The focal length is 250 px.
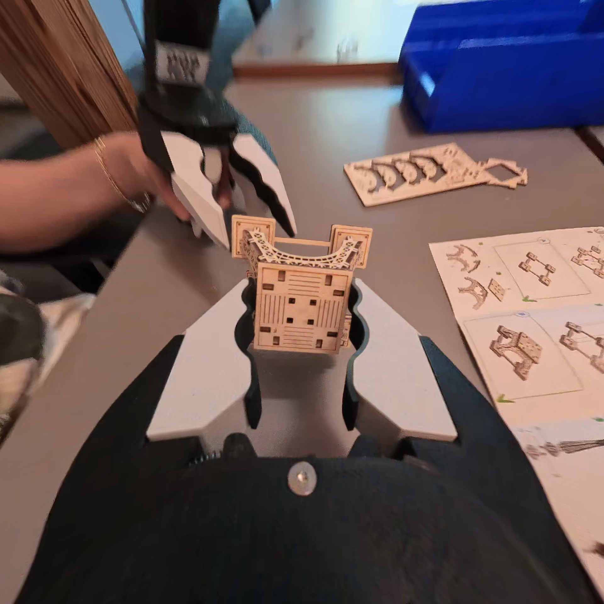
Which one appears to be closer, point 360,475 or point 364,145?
point 360,475

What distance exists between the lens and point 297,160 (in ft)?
1.221

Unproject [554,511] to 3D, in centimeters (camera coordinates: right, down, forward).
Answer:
(14.0, 11.6, 14.1)

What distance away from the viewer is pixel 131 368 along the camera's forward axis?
21.7 centimetres

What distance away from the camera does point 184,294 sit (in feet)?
0.841

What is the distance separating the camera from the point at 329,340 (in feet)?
0.445

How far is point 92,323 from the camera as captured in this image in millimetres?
243

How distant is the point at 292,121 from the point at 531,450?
0.518 m

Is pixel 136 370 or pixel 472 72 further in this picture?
pixel 472 72

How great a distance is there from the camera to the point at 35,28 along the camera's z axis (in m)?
0.476

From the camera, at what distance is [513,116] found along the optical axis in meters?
0.367

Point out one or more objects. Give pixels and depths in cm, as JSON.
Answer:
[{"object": "wooden tower-base model", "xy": [300, 307], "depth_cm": 13.0}, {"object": "punched-out wooden parts sheet", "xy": [425, 173], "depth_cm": 33.3}, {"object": "blue storage bin", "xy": [503, 65], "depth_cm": 31.2}]

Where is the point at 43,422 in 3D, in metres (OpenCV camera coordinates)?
(-0.201, 0.094, 0.197)

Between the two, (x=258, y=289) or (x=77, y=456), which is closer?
(x=77, y=456)

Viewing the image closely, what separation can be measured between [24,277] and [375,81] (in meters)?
0.813

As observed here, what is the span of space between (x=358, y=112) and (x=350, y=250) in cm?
43.4

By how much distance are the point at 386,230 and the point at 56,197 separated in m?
0.380

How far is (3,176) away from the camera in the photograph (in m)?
0.280
